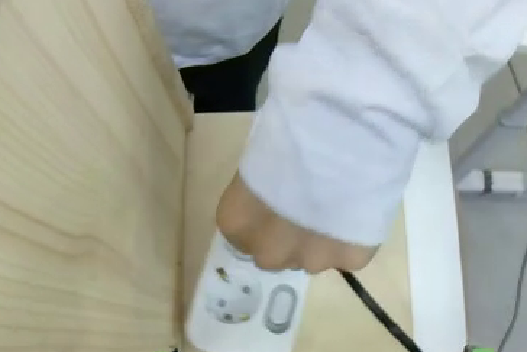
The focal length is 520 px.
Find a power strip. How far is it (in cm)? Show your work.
Pixel: (248, 317)
Opposite edges: (197, 287), (302, 319)
Apparent size = √((302 - 197)² + (319 - 287)²) = 110 px
Actual size ≈ 7.2 cm
Distance from the camera = focal length × actual size / apparent size = 520 × 7.2 / 110 = 34.0 cm
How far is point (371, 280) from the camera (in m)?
0.380
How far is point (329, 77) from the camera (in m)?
0.243
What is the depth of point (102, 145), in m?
0.208
